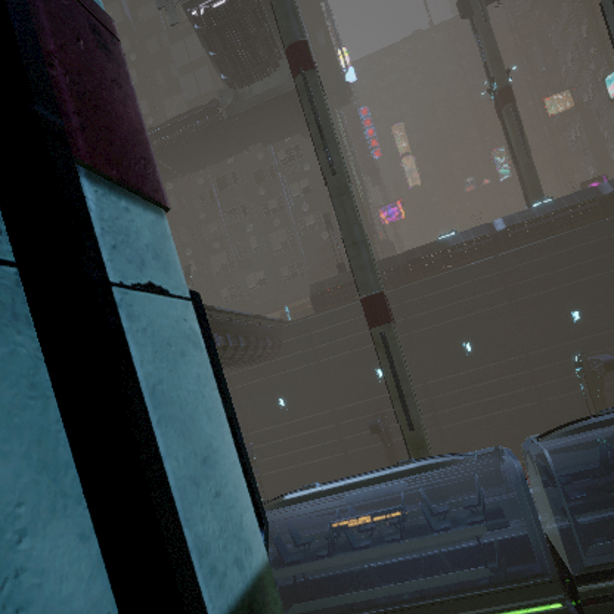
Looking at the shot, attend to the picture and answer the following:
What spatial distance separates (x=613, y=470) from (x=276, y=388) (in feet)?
69.5

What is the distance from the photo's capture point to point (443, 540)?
10.7 metres

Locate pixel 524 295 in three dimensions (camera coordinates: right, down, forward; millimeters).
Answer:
(12711, -518, 27113)

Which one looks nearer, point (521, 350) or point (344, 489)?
point (344, 489)

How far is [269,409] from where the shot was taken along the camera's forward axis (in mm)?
30396

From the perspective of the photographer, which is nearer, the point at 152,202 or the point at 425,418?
the point at 152,202

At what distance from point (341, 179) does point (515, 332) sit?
1617cm

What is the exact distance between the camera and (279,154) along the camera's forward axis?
4217cm

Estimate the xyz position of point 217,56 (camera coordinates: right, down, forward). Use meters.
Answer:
(-4.82, -13.58, 28.62)

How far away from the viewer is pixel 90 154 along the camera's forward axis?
2.19 meters

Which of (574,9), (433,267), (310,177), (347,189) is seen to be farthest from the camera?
(574,9)

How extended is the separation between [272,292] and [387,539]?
31.1m

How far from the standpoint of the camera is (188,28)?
44915 millimetres

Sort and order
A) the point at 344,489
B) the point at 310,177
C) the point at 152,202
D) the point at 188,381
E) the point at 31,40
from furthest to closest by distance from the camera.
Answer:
the point at 310,177 > the point at 344,489 > the point at 152,202 > the point at 188,381 > the point at 31,40

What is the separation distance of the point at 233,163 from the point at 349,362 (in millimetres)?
22719

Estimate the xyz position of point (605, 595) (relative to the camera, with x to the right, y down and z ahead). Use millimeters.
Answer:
(6695, 6442, 9452)

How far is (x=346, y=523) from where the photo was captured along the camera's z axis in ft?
36.9

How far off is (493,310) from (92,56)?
27.5 meters

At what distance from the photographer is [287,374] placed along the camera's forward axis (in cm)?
3008

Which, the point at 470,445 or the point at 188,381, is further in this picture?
the point at 470,445

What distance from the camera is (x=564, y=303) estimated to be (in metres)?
26.5

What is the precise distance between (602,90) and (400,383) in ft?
199

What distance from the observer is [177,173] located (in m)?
38.5
